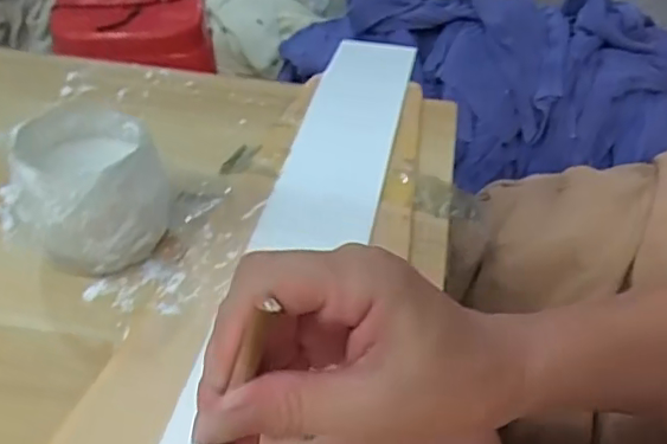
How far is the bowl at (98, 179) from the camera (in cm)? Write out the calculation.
Edges: (87, 103), (87, 275)
Physical span ≈ 10.8 cm
Span in pixels = 275 − 103 = 172 px
Focal length ≈ 670 px
Depth = focal length × physical span ÷ span in pixels = 670 × 10.8 ÷ 172 = 42.1 cm
